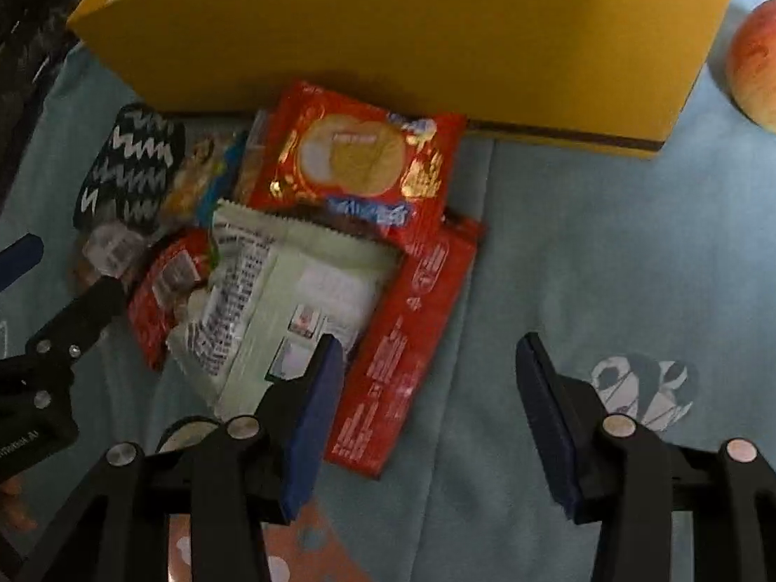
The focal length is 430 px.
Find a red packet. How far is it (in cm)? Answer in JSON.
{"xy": [403, 346], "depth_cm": 17.0}
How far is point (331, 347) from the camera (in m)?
0.105
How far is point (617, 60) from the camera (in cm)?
13.9
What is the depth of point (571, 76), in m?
0.155
